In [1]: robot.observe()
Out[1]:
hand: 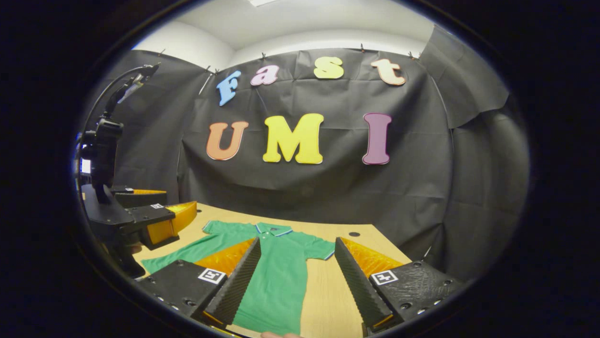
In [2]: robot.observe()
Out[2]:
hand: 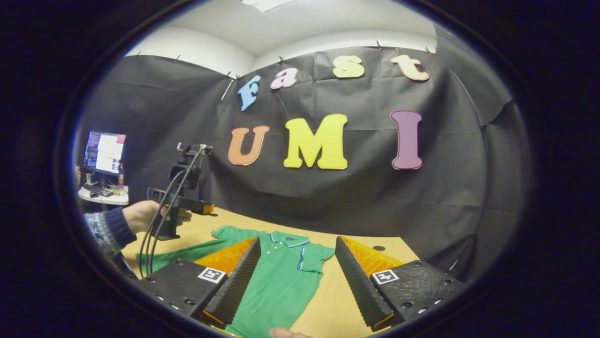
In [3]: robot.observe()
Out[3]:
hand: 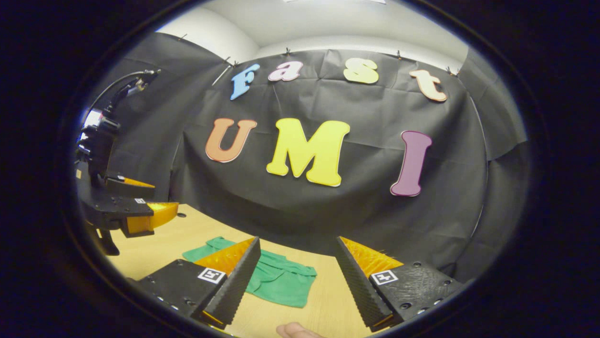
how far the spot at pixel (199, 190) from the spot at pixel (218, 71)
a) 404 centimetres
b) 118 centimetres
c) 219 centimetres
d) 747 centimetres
b) 118 centimetres
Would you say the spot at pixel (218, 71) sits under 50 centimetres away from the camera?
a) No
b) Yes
a) No
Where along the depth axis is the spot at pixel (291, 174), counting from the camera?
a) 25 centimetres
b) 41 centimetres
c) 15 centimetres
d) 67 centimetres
d) 67 centimetres
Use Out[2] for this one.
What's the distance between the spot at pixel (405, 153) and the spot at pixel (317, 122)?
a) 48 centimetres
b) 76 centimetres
a) 48 centimetres
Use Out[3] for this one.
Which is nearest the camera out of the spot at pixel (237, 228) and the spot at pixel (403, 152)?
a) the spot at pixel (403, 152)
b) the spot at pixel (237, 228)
a) the spot at pixel (403, 152)
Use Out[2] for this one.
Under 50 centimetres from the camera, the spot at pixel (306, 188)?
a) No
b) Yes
a) No
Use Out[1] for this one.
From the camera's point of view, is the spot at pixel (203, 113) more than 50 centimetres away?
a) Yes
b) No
a) Yes
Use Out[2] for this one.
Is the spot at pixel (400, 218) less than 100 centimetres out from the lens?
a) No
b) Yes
b) Yes
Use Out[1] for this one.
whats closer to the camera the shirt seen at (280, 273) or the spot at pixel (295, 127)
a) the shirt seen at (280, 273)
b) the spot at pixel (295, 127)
a) the shirt seen at (280, 273)
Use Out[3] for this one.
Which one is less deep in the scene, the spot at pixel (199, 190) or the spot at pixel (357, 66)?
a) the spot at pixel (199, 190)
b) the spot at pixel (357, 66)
b) the spot at pixel (357, 66)
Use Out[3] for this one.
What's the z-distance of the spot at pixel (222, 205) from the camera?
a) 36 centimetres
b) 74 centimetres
b) 74 centimetres
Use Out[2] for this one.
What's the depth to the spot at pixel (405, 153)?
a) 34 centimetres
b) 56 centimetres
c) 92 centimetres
b) 56 centimetres
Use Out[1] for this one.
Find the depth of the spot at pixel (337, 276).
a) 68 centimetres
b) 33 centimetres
b) 33 centimetres
